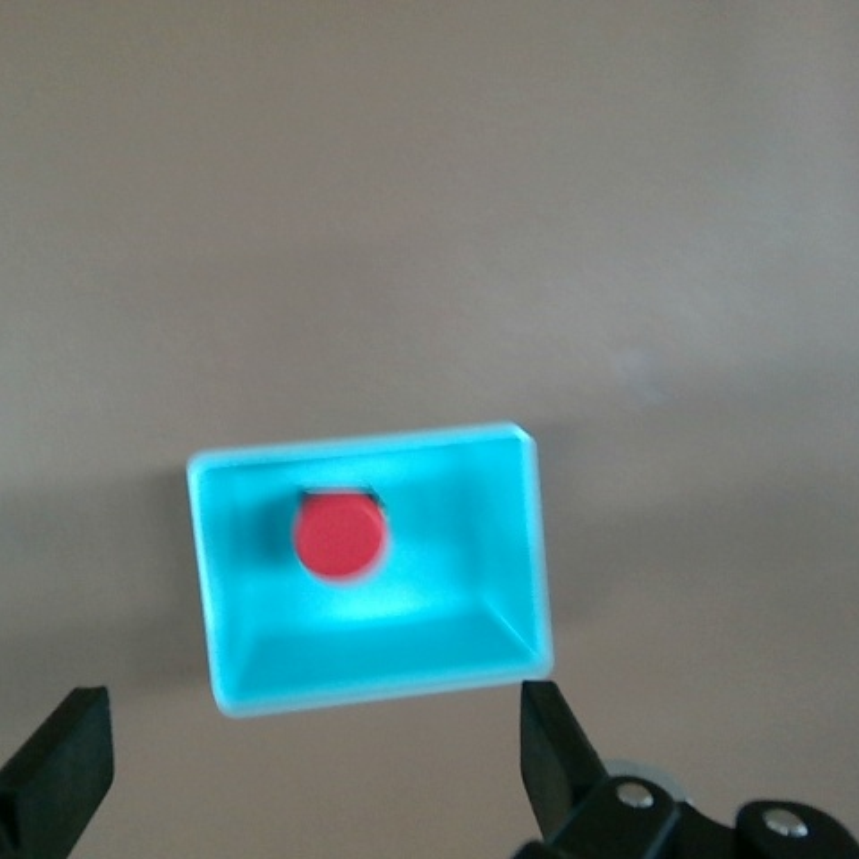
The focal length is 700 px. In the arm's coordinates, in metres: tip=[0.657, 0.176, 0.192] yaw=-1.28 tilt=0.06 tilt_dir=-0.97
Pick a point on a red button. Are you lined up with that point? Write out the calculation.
Red button: at (337, 539)
Where the gripper would land: (320, 568)
Gap right in the picture: about 0.008 m
Gap up in the picture: about 0.012 m
Picture right, in the arm's axes = (cos(yaw), sin(yaw)) = (cos(-1.28), sin(-1.28)) = (0.287, -0.958)
Picture up, in the arm's axes = (-sin(yaw), cos(yaw)) = (0.958, 0.287)
Move = gap right * picture right + gap up * picture up = 0.008 * (0.287, -0.958) + 0.012 * (0.958, 0.287) = (0.014, -0.004) m
Target = tip + move = (0.657, 0.176) + (0.014, -0.004) = (0.671, 0.172) m
Length of the move = sqrt(0.014^2 + (-0.004)^2) = 0.015 m
Lined up (within 0.02 m)? 0.015 < 0.02, so yes
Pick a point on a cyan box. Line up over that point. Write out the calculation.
Cyan box: at (215, 589)
Where the gripper would land: (320, 568)
Gap right in the picture: about -0.045 m
Gap up in the picture: about -0.011 m
Picture right, in the arm's axes = (cos(yaw), sin(yaw)) = (cos(-1.28), sin(-1.28)) = (0.287, -0.958)
Picture up, in the arm's axes = (-sin(yaw), cos(yaw)) = (0.958, 0.287)
Move = gap right * picture right + gap up * picture up = -0.045 * (0.287, -0.958) + (-0.011) * (0.958, 0.287) = (-0.023, 0.040) m
Target = tip + move = (0.657, 0.176) + (-0.023, 0.040) = (0.634, 0.216) m
Length of the move = sqrt((-0.023)^2 + 0.040^2) = 0.046 m
Lined up before the move (within 0.02 m)? 0.046 >= 0.02, so no
